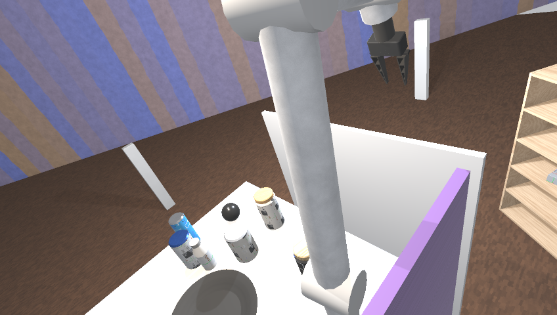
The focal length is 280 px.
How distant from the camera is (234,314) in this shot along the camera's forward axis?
72.3cm

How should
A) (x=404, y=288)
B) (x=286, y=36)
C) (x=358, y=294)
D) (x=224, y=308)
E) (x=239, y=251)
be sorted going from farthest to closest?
(x=239, y=251) → (x=224, y=308) → (x=358, y=294) → (x=404, y=288) → (x=286, y=36)

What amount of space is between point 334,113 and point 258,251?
208.6cm

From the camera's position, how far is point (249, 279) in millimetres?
770

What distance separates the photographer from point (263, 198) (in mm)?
852

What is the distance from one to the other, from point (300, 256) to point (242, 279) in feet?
0.795

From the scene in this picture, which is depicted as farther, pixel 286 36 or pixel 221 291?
pixel 221 291

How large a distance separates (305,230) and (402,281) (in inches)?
6.64

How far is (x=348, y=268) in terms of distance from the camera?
510 mm

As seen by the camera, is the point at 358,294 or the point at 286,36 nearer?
the point at 286,36

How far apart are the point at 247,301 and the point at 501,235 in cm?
128.3

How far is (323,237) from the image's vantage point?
447mm

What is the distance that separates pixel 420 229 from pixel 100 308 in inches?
38.02

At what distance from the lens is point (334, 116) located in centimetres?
269.1

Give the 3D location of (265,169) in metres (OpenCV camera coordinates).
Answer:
(-0.106, 0.101, 2.303)

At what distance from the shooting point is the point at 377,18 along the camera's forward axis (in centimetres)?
55.4

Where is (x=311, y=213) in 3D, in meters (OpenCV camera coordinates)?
(0.050, 0.087, 0.429)

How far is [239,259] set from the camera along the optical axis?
2.758 feet

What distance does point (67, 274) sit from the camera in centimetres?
196.6

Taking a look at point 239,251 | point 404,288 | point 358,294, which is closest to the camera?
point 404,288

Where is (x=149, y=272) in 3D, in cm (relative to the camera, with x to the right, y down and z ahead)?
(-43.2, 38.6, 92.9)

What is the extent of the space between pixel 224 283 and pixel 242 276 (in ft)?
0.198
